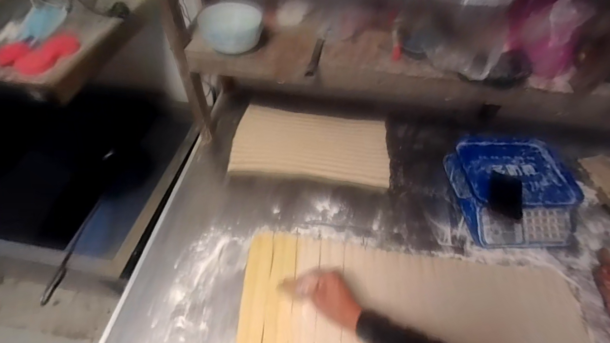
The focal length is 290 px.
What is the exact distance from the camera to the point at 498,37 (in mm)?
624

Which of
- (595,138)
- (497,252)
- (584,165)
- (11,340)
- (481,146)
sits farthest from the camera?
(11,340)

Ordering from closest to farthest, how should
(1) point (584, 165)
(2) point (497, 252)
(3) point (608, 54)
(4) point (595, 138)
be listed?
(3) point (608, 54)
(2) point (497, 252)
(1) point (584, 165)
(4) point (595, 138)

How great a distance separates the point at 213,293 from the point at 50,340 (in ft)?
3.918

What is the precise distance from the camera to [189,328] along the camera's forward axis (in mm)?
660

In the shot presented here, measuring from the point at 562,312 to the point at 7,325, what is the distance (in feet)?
7.165

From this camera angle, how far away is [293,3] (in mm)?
868

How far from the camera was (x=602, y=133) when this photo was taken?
3.634ft

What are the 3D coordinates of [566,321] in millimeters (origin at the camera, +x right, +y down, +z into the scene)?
(638, 366, 718)

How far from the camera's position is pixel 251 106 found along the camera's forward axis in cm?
107.0

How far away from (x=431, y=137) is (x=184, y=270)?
0.908 meters

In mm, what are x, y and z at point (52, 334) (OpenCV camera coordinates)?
(-1141, 734, 1330)

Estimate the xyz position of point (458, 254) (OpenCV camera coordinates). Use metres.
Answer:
(0.416, 0.224, 0.801)

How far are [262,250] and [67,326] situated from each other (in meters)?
1.247

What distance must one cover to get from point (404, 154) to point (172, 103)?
3.135 ft

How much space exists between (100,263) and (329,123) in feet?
2.655

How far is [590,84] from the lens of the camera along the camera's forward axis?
0.731 m

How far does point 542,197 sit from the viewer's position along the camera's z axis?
31.60 inches

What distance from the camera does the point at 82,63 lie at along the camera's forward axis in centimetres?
71.4

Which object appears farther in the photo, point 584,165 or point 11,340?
point 11,340

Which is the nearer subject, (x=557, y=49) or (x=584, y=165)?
(x=557, y=49)

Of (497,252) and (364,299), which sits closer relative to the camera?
(364,299)

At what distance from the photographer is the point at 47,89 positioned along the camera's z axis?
0.635 meters
